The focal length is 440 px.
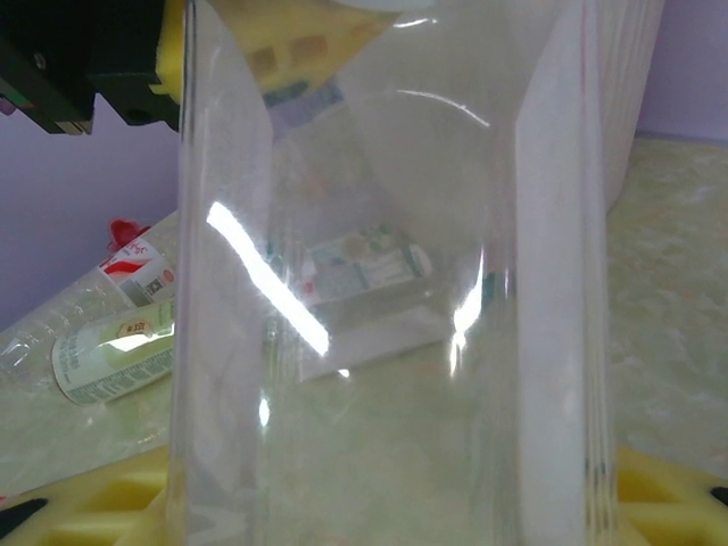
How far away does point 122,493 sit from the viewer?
2.46 inches

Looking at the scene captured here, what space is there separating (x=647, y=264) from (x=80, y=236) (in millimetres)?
648

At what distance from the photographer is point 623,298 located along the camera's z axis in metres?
0.309

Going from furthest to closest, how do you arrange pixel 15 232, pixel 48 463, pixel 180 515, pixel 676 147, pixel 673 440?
pixel 15 232 > pixel 676 147 > pixel 48 463 > pixel 673 440 > pixel 180 515

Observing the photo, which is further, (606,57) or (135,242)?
(135,242)

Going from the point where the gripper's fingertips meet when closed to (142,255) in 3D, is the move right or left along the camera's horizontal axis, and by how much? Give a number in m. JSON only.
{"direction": "left", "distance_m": 0.211}

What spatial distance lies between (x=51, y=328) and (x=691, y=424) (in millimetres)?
466

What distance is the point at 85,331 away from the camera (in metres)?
0.342

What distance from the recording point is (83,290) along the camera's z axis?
1.299ft

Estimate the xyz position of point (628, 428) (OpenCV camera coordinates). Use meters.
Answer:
(0.148, 0.088, 0.249)

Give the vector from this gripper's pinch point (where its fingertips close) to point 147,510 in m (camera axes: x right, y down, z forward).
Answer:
(-0.032, -0.004, -0.032)

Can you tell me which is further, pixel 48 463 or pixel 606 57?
pixel 48 463

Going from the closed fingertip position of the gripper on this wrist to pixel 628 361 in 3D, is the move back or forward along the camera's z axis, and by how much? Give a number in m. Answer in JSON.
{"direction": "forward", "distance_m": 0.183}

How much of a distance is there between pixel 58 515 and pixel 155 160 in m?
0.653

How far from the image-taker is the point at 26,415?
387 millimetres

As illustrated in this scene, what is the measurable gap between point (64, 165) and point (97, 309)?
273 millimetres

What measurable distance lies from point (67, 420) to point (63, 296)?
0.108 metres

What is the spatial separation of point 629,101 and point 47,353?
1.617 ft

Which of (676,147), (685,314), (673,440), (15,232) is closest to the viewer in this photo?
(673,440)

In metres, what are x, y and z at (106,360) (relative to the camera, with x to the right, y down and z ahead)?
(-0.197, 0.065, 0.331)

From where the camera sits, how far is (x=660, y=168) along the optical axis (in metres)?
0.393

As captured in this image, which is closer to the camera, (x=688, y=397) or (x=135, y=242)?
(x=688, y=397)

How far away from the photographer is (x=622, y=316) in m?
0.299

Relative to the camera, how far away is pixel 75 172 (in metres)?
0.559

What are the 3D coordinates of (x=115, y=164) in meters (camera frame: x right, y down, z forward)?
(-0.337, -0.146, 0.588)

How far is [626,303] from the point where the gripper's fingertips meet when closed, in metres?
0.278

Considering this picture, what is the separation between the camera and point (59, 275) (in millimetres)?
584
